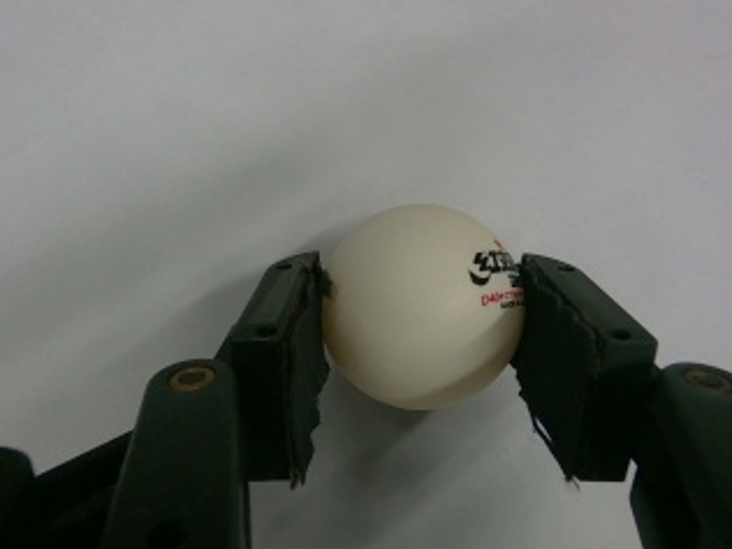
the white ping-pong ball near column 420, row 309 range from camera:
7.3 centimeters.
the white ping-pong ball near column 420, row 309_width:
3.2 centimeters.
